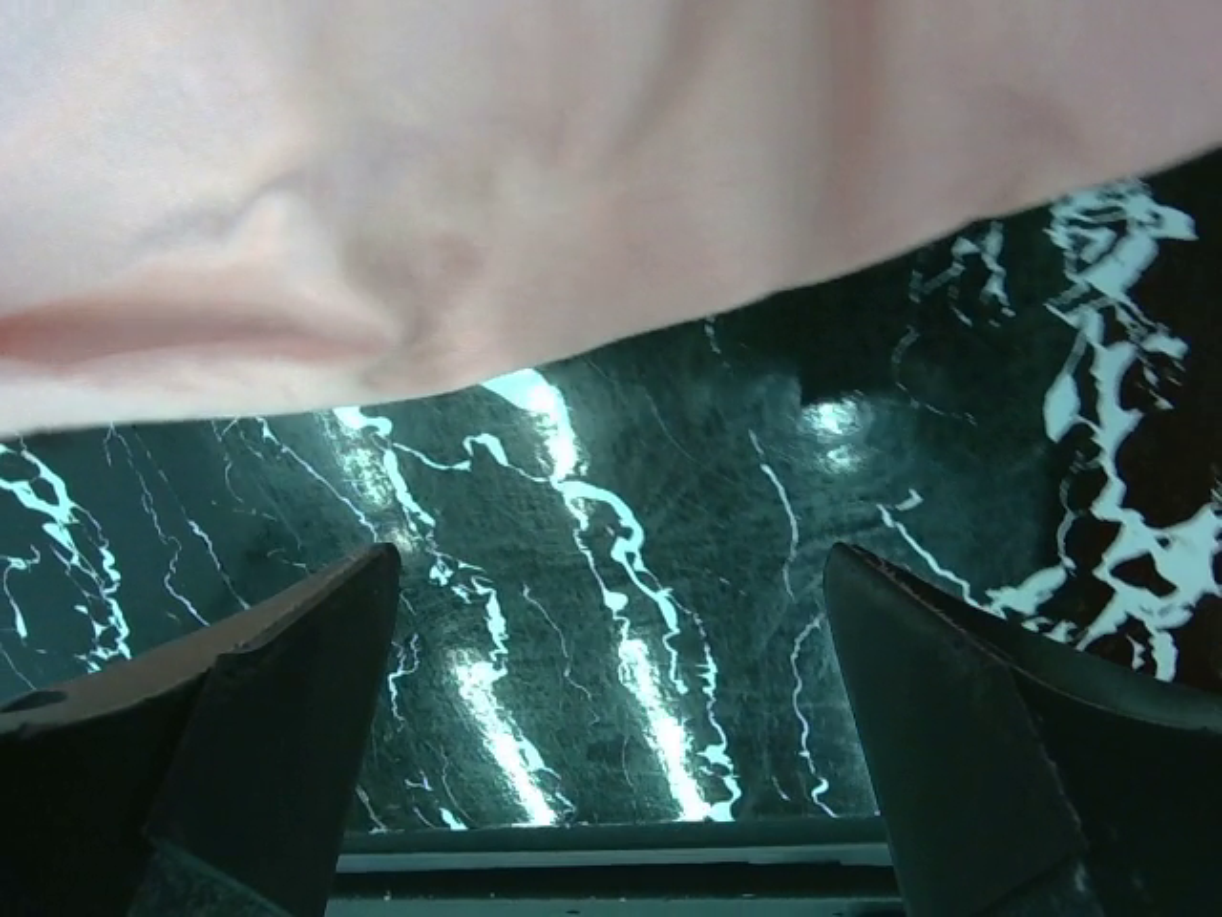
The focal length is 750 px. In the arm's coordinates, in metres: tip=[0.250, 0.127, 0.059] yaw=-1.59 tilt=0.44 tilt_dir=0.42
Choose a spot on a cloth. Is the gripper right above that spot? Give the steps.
Cloth: pixel (277, 205)
Spot straight below the gripper: (650, 452)
Offset right in the picture ≈ -0.087 m
Offset up in the picture ≈ 0.061 m
Picture right, in the arm's axes = (cos(yaw), sin(yaw)) = (cos(-1.59), sin(-1.59)) = (-0.019, -1.000)
Picture up, in the arm's axes = (-sin(yaw), cos(yaw)) = (1.000, -0.019)
Move = offset right × picture right + offset up × picture up = -0.087 × (-0.019, -1.000) + 0.061 × (1.000, -0.019) = (0.063, 0.086) m
Target = tip + move = (0.250, 0.127) + (0.063, 0.086) = (0.313, 0.213) m
Length of the move = √(0.063² + 0.086²) = 0.107 m
Lined up (within 0.02 m)? 0.107 ≥ 0.02, so no
